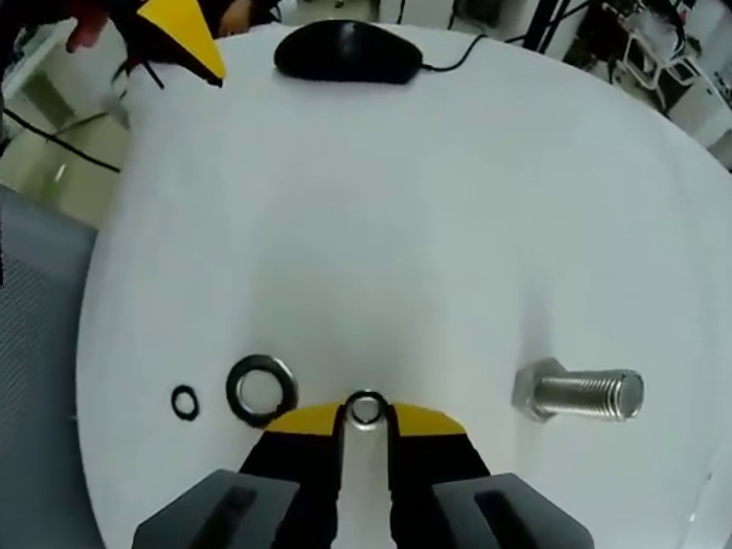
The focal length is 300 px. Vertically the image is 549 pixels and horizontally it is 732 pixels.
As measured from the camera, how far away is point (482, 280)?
0.479ft

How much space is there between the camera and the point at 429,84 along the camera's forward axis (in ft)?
0.62

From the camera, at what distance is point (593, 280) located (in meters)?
0.15

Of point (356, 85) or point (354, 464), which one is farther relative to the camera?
point (356, 85)

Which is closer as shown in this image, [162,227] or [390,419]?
[390,419]

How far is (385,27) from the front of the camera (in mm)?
213

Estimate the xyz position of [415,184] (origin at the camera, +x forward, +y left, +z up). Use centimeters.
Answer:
(16.1, -2.8, 5.0)

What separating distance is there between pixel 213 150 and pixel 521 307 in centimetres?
20.9

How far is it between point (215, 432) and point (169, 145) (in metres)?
0.19

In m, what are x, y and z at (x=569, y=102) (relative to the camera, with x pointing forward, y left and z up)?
(0.196, -0.191, 0.158)

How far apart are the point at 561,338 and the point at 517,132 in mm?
142

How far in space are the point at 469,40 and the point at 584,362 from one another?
0.29 meters

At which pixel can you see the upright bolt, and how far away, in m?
(579, 391), 0.087 m

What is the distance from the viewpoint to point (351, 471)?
0.12 m

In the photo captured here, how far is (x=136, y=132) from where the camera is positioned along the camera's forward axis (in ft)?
0.58

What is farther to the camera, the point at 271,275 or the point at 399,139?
the point at 399,139

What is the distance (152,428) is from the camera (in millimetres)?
118

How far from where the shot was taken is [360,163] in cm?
16.4

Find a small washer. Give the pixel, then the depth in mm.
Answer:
(367,401), 126 mm

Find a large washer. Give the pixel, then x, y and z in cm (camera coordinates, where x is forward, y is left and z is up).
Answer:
(239, 388), at (12.8, 6.0, -5.5)
